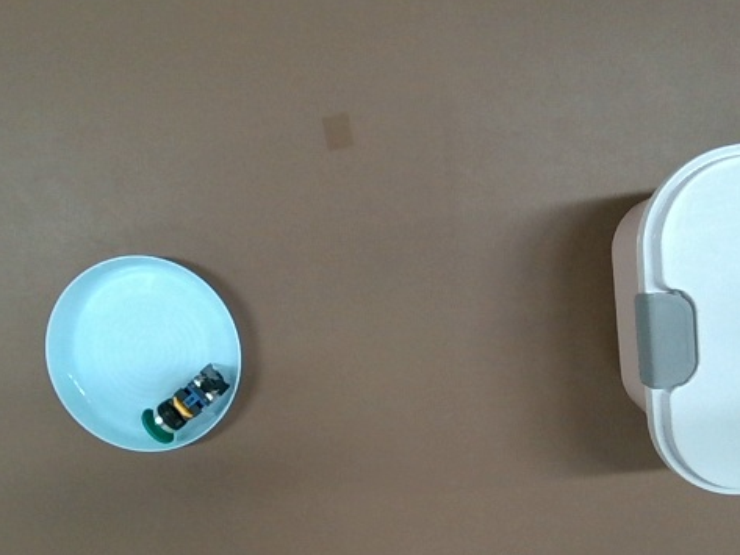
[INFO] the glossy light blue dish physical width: 185 millimeters.
